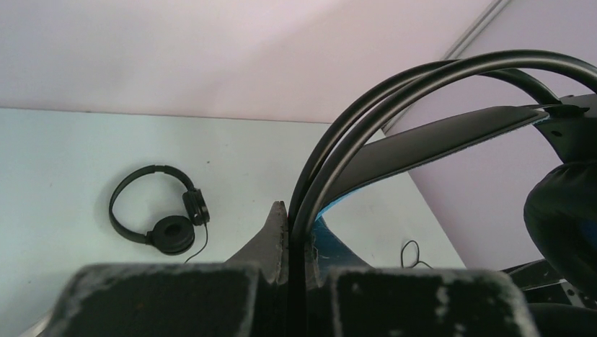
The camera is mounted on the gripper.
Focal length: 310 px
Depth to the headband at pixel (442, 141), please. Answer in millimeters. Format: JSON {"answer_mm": 121}
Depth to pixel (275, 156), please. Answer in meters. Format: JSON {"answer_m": 0.81}
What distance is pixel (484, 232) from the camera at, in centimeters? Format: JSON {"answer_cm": 89}
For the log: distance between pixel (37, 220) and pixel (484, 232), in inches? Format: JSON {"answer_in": 41}
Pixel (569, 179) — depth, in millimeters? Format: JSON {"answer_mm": 142}
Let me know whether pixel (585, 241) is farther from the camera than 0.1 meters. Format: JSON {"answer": true}
